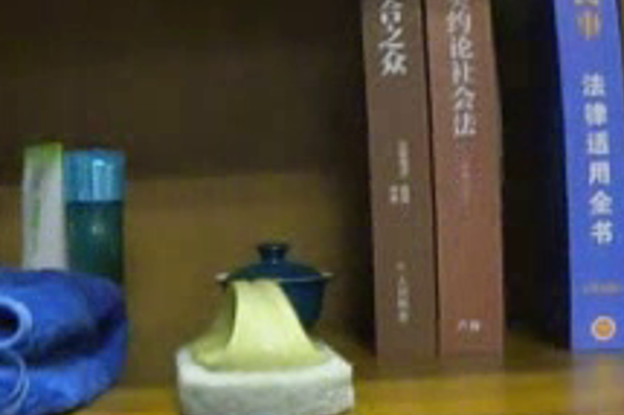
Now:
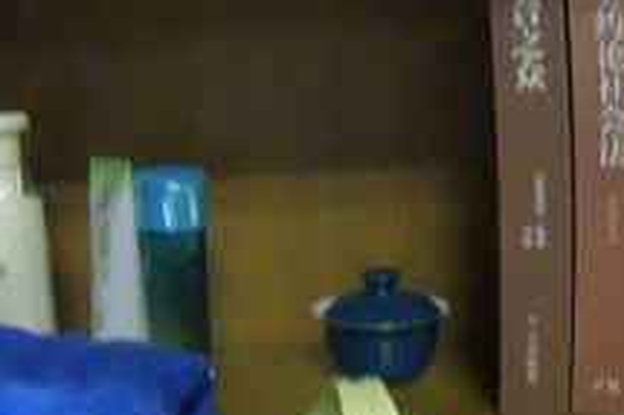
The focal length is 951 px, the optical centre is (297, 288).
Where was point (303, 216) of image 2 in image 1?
[206, 211]
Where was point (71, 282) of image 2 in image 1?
[3, 251]
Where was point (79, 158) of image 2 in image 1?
[16, 151]
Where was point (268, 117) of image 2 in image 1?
[177, 125]
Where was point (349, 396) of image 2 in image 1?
[245, 291]
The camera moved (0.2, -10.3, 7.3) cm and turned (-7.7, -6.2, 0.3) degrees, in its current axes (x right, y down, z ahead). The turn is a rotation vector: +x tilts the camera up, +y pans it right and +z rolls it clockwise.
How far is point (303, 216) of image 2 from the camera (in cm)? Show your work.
Same point in image 1: (206, 211)
Lens distortion: too large to triangulate
Depth: about 60.8 cm
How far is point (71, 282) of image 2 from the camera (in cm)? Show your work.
Same point in image 1: (3, 251)
Lens distortion: too large to triangulate
Depth: about 62.8 cm
